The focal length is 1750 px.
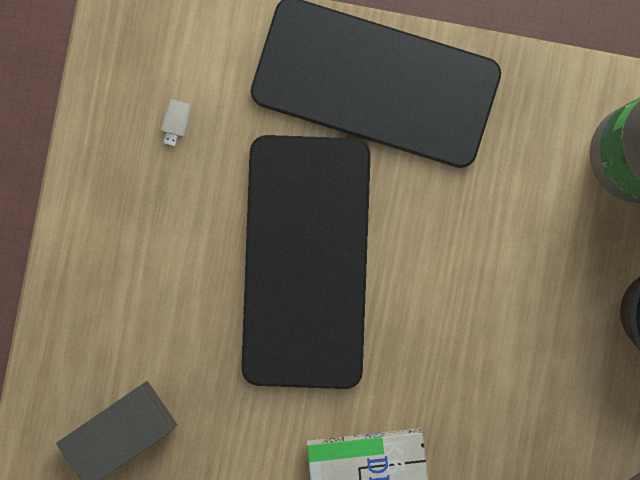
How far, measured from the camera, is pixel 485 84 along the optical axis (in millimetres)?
1057

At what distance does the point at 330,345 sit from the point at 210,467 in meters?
0.10

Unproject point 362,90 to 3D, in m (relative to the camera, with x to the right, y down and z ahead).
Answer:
(0.026, -0.090, 1.057)

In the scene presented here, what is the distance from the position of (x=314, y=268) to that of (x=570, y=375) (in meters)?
0.17

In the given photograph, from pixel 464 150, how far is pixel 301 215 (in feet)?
0.35

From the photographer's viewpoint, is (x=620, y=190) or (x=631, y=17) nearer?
(x=620, y=190)

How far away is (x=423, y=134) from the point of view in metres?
1.06

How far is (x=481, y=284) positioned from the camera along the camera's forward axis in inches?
41.87

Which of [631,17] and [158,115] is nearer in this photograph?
[158,115]

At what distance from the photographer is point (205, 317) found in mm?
1063

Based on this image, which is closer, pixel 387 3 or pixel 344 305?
pixel 344 305

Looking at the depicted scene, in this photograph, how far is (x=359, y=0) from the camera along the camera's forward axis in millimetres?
1929

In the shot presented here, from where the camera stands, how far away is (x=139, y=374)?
1063 mm

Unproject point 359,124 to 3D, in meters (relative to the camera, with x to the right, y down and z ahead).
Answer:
(0.024, -0.070, 1.057)

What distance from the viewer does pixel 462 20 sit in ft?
6.33

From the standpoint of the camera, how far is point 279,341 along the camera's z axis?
1.05 meters

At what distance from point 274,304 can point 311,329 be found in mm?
27
